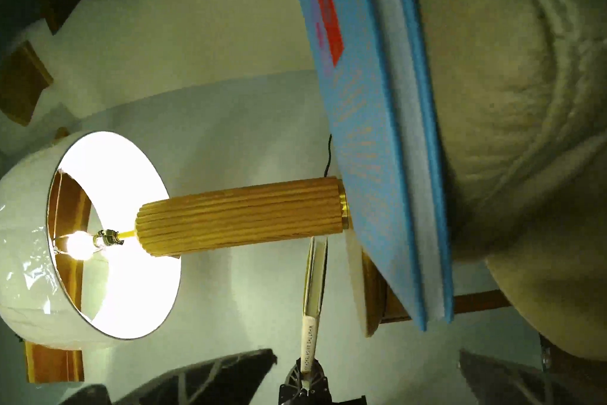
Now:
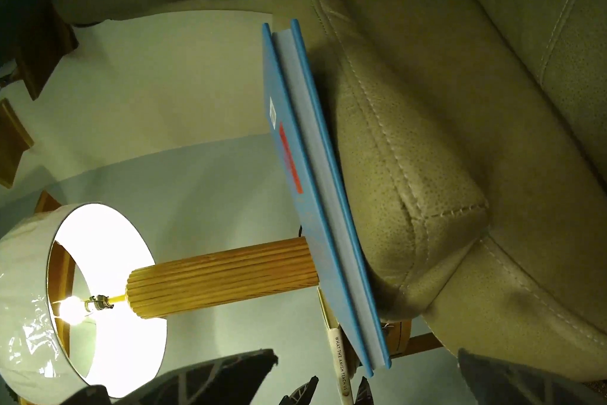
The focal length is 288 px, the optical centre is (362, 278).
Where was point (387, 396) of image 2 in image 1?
[404, 358]
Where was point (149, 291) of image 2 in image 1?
[160, 226]
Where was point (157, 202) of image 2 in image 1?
[178, 139]
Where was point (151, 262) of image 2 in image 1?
[165, 197]
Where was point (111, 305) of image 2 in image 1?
[121, 241]
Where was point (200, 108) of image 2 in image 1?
[227, 40]
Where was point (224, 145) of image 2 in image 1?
[251, 82]
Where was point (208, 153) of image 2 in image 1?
[234, 89]
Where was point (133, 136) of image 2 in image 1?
[156, 71]
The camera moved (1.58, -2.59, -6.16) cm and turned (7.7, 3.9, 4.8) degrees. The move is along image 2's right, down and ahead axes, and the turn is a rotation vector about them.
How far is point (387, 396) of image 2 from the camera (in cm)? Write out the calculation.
Same point in image 1: (404, 358)
Lens distortion: small
With the camera's turn undone = (404, 358) rotated by (-7.7, -3.9, -4.8) degrees = (394, 397)
Shift in x = 394 − 387 = 7 px, too small to triangulate
Estimated depth ≈ 93.0 cm
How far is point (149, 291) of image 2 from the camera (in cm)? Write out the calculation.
Same point in image 1: (160, 226)
Lens distortion: too large to triangulate
Estimated depth ≈ 56.5 cm
